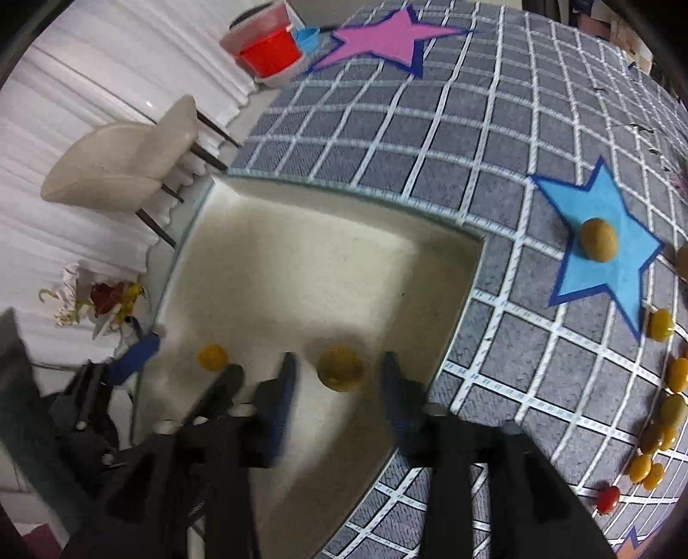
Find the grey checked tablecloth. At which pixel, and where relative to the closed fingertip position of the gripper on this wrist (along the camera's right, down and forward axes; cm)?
(495, 130), offset (11.5, -15.7, 1.2)

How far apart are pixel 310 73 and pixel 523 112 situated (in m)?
0.235

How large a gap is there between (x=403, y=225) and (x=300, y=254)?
7.3cm

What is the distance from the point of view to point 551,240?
0.118 meters

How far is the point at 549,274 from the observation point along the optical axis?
0.381ft

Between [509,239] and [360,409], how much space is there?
132mm

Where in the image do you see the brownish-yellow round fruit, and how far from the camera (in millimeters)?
(340, 370), 135 millimeters

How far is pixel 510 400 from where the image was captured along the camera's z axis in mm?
113

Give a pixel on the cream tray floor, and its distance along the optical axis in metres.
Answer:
(300, 274), 0.174 metres

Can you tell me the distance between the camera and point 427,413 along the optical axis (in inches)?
3.06

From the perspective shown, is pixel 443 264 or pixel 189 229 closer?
pixel 443 264

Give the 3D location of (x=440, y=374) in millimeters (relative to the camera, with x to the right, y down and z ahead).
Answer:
(56, 44, 132)

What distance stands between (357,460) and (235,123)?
5.329 feet

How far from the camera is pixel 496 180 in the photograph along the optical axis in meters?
0.137

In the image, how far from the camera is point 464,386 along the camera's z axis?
125 mm

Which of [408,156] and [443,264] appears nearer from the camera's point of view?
[443,264]

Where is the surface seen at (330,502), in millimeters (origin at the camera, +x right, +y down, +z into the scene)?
(-4, 135, 133)

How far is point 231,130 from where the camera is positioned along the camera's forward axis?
120.1cm

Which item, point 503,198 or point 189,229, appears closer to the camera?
point 503,198

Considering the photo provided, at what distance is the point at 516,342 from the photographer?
0.118m
